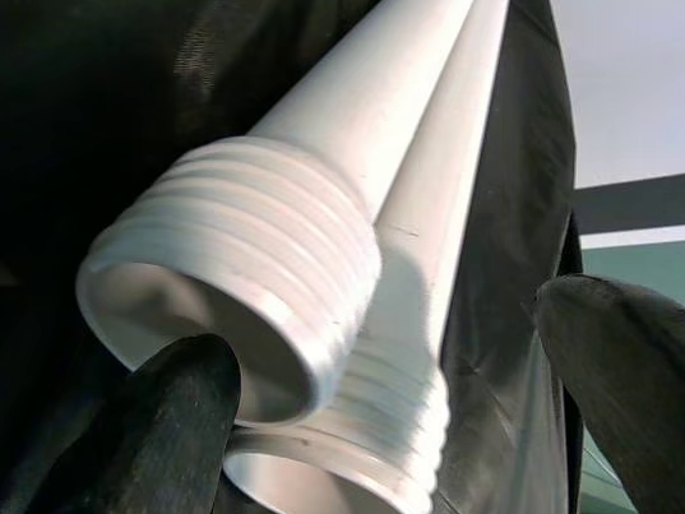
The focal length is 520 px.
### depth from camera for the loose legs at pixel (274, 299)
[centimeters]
8.4

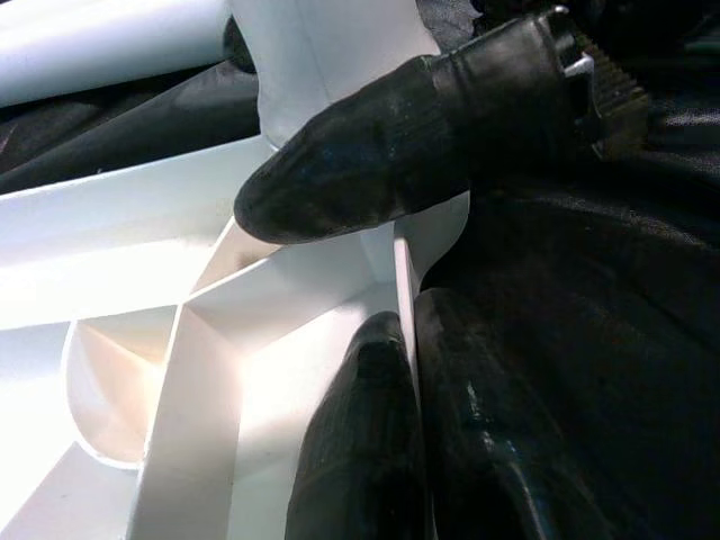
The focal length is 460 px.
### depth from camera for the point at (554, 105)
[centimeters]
7.7

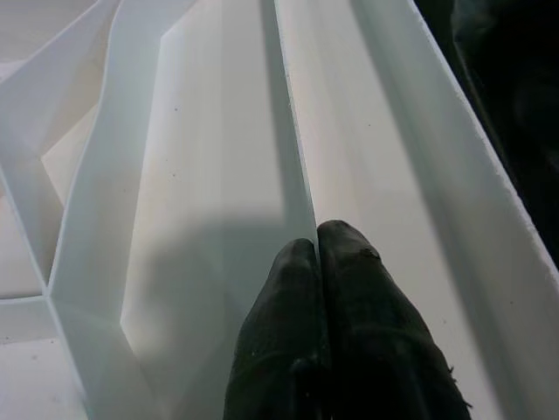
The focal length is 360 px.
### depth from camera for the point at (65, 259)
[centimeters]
11.3

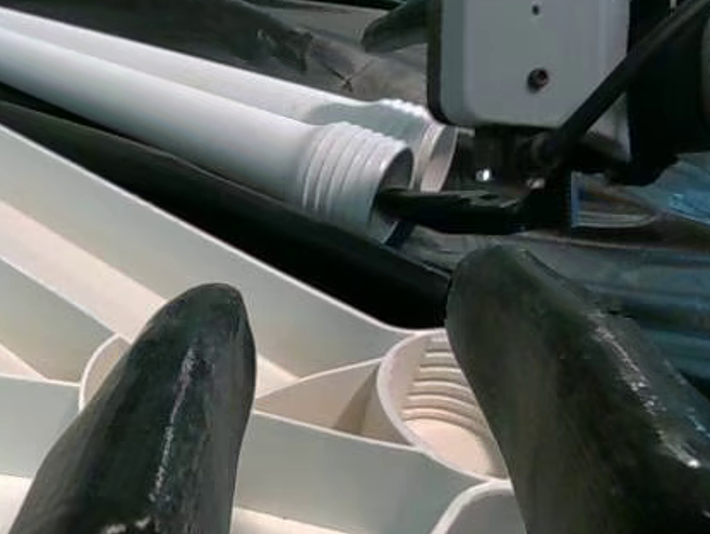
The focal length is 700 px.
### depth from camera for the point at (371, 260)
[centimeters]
25.5

